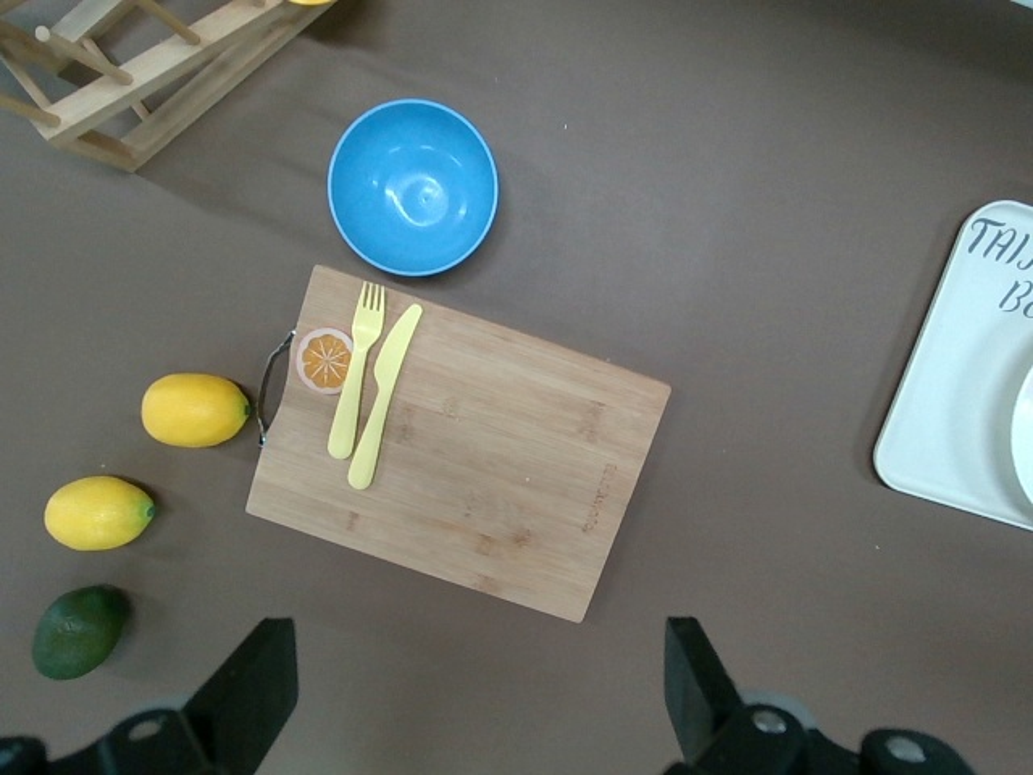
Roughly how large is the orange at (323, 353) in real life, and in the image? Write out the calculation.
True span ~ 5.6 cm
Opposite edges: (312, 388), (332, 328)
Span in the image = sqrt((332 - 312)**2 + (388 - 328)**2) = 63 px
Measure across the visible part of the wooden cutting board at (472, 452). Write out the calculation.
True span ~ 32.1 cm
Opposite edges: (285, 389), (626, 505)
Span in the image = sqrt((626 - 285)**2 + (505 - 389)**2) = 360 px
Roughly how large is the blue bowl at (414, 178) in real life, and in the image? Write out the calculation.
True span ~ 13.3 cm
Opposite edges: (351, 125), (473, 248)
Span in the image = sqrt((473 - 351)**2 + (248 - 125)**2) = 173 px
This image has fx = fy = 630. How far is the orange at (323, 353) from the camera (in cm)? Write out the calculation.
Distance = focal length * true span / span in the image = 630 * 5.6 / 63 = 56.0 cm
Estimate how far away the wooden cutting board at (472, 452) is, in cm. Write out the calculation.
Distance = focal length * true span / span in the image = 630 * 32.1 / 360 = 56.2 cm
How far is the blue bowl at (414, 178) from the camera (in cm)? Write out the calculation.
Distance = focal length * true span / span in the image = 630 * 13.3 / 173 = 48.4 cm
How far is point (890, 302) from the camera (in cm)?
54.8
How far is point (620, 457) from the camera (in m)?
0.558
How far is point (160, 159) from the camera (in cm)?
54.0
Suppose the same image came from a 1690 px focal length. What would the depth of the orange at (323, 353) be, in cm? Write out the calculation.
Distance = focal length * true span / span in the image = 1690 * 5.6 / 63 = 150.2 cm
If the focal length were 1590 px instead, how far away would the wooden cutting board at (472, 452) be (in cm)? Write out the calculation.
Distance = focal length * true span / span in the image = 1590 * 32.1 / 360 = 141.8 cm
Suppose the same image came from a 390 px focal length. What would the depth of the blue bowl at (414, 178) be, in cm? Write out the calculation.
Distance = focal length * true span / span in the image = 390 * 13.3 / 173 = 30.0 cm
